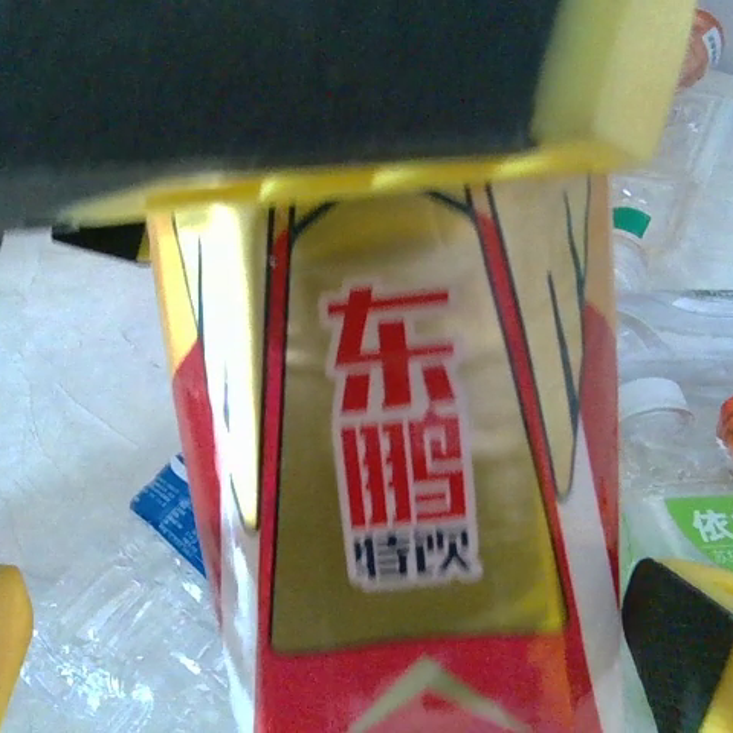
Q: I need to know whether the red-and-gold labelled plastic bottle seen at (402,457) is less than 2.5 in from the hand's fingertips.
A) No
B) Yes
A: B
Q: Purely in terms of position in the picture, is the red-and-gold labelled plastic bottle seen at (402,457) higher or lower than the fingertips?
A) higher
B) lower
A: A
